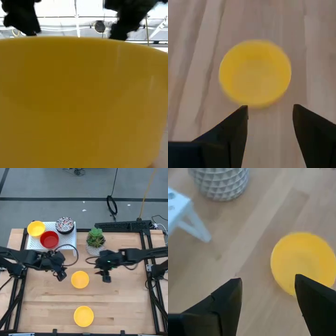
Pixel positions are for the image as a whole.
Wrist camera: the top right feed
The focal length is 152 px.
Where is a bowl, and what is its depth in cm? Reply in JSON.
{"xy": [255, 72], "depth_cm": 29.5}
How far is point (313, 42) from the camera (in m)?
0.32
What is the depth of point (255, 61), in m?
0.30
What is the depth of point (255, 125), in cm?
26.4
